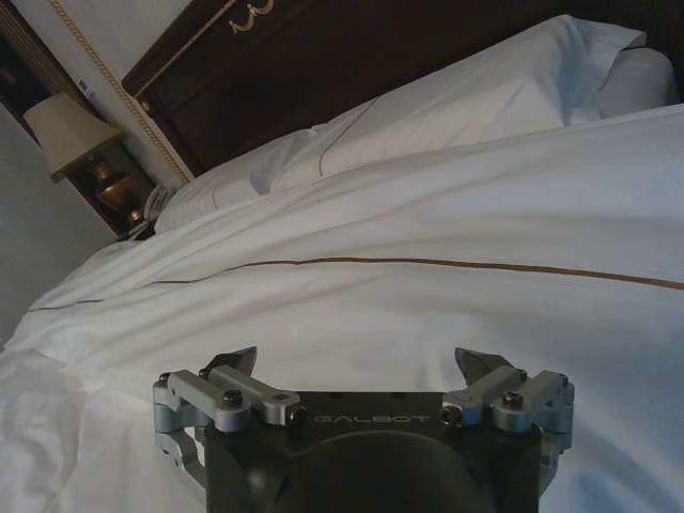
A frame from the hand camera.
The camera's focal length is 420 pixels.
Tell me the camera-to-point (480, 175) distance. 14.8 in
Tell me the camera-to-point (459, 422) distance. 4.7 in
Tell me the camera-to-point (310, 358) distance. 13.1 in
